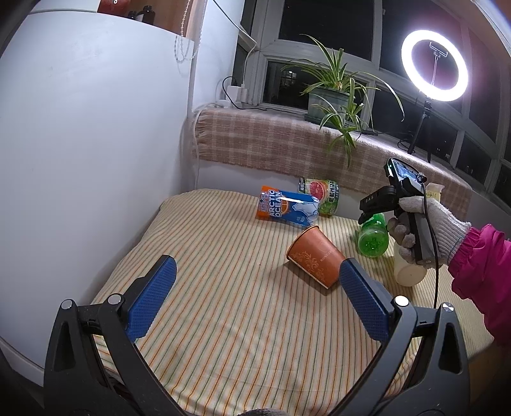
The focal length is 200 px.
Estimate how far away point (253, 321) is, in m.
0.214
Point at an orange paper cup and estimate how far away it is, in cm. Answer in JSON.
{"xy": [316, 257], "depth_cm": 26.0}
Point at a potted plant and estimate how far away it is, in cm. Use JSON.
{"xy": [332, 99], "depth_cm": 47.4}
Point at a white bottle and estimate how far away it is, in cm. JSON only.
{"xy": [408, 268], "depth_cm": 25.2}
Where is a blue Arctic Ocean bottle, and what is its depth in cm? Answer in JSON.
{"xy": [287, 208], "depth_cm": 38.3}
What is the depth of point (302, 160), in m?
0.460
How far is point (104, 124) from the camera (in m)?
0.216
